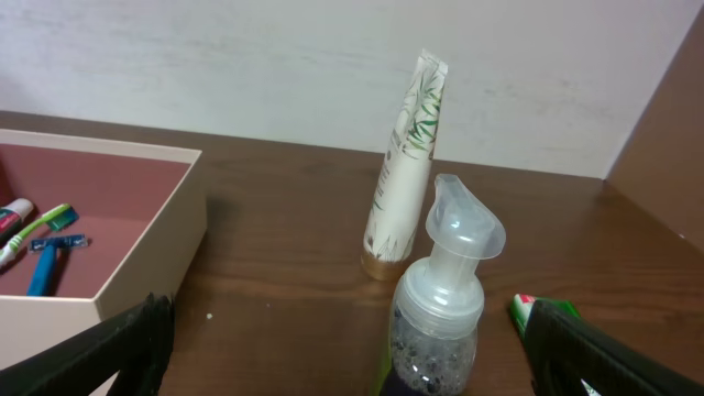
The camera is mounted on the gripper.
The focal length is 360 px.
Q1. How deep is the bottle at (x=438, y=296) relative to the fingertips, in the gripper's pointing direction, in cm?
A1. 6.0 cm more.

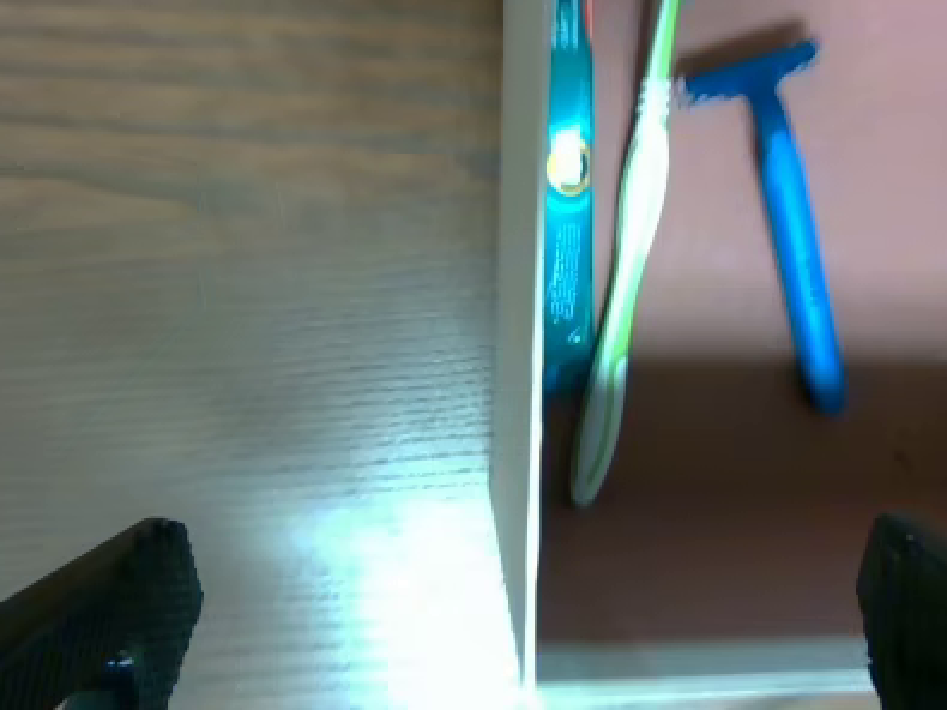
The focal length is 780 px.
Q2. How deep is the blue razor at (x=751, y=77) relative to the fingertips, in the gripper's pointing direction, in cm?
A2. 16.2 cm more.

